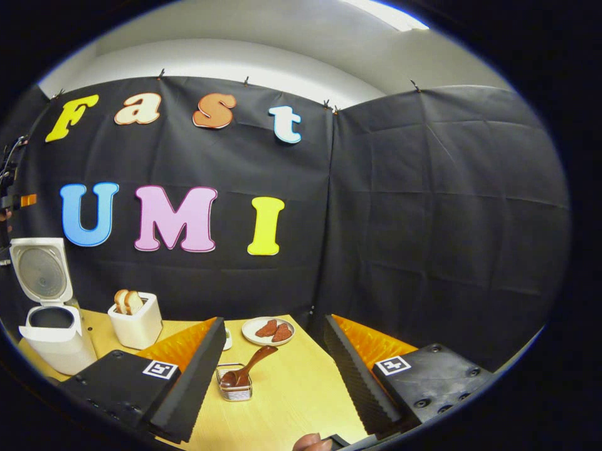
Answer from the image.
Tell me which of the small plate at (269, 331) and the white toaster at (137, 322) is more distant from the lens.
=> small plate
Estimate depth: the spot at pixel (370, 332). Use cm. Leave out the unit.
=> 10.7
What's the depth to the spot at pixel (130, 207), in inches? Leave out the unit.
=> 24.1
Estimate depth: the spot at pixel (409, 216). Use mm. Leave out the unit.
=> 794
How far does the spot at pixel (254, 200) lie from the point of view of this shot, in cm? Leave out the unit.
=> 90.8
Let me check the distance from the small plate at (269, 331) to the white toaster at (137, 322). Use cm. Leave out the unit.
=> 46.8
